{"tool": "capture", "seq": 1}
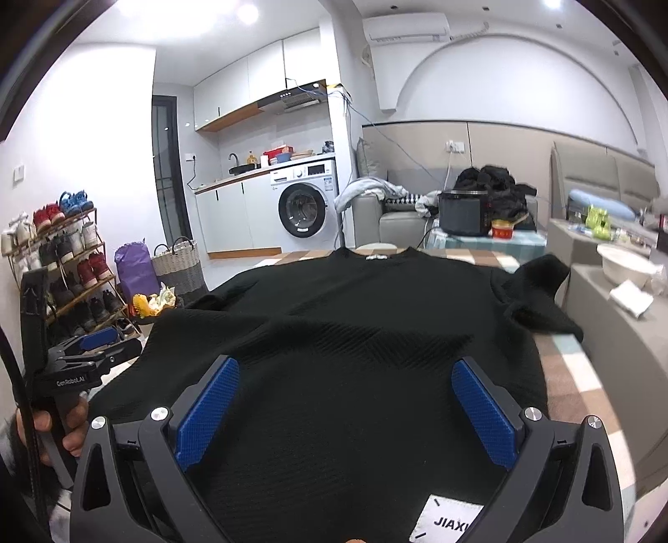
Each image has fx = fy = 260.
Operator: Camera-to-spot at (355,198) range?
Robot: About 203 cm
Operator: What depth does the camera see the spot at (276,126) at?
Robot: About 273 cm
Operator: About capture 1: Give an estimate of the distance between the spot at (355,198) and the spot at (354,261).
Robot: About 156 cm
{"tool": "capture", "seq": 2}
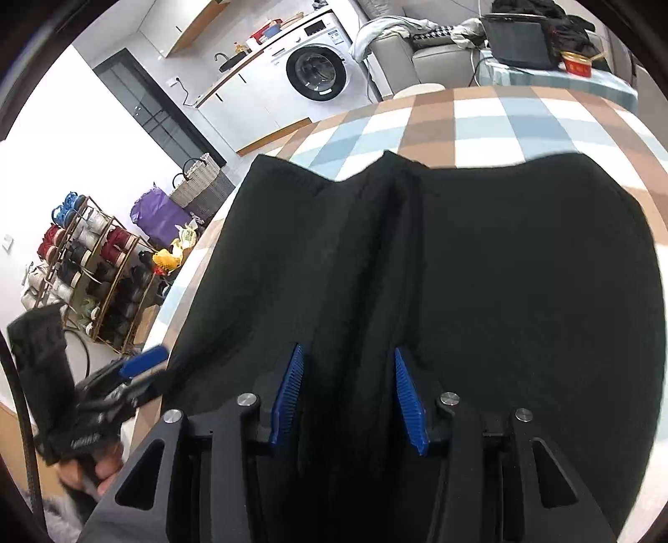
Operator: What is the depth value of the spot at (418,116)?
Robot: About 28 cm
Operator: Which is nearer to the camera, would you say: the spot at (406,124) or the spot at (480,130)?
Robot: The spot at (480,130)
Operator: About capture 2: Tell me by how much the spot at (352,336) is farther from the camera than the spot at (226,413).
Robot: About 6 cm
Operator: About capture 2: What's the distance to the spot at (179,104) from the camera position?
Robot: About 202 cm
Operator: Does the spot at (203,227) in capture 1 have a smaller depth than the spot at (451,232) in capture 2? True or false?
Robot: False
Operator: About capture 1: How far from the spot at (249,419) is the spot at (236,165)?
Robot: About 372 cm
